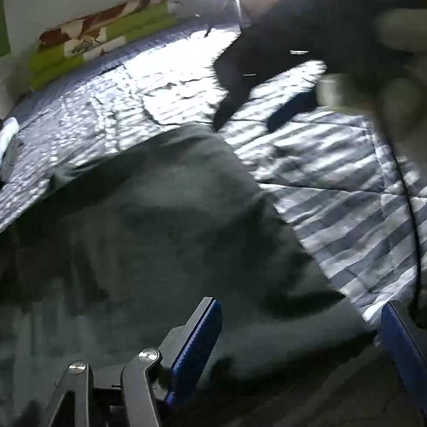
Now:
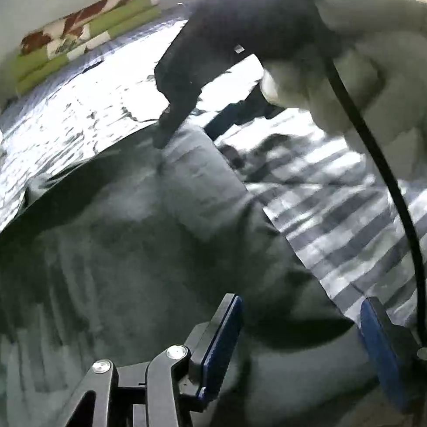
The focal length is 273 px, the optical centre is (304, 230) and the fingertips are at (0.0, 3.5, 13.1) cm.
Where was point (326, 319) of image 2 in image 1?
[321, 292]
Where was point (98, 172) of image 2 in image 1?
[122, 167]
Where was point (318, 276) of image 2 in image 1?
[318, 260]
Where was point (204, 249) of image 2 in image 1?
[221, 233]
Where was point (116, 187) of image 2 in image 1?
[140, 179]
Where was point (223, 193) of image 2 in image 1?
[239, 190]
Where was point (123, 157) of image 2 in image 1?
[147, 155]
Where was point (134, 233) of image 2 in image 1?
[158, 218]
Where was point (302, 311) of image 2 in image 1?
[302, 285]
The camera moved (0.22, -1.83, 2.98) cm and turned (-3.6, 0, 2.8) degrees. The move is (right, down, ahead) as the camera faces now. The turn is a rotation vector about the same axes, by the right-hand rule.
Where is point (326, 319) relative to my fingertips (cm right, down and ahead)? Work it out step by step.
Match in image 1: (321, 292)
Lens distortion: small
Corrected for the turn = (321, 292) rotated by (3.6, 0, -2.8) degrees = (323, 273)
Disparity in y = 273 - 319 = -46 px
Pixels from centre = 273 - 230 = 43 px
Depth = (focal length * move down - pixels from centre * move ahead) / disparity = (273 * (-1.83) - 43 * 2.98) / (-46) = (-499.59 - 128.14) / (-46) = -627.73 / (-46) = 13.6 cm
Right of the camera: about 1.2 cm
Down from the camera: about 4.7 cm
From the fingertips = (right, down, depth) - fingertips = (1.2, 4.7, 13.6) - (0.0, 3.5, 13.1) = (1.2, 1.2, 0.5) cm
Between the fingers? maybe
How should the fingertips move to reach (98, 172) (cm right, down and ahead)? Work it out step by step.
Match in image 1: (122, 167)
Lens distortion: too large to triangulate
Estimated depth: about 18.7 cm
Right of the camera: about -18.2 cm
Down from the camera: about -5.2 cm
From the fingertips = (right, down, depth) - fingertips = (-18.2, -5.2, 18.7) - (0.0, 3.5, 13.1) = (-18.2, -8.7, 5.6) cm
Between the fingers? no
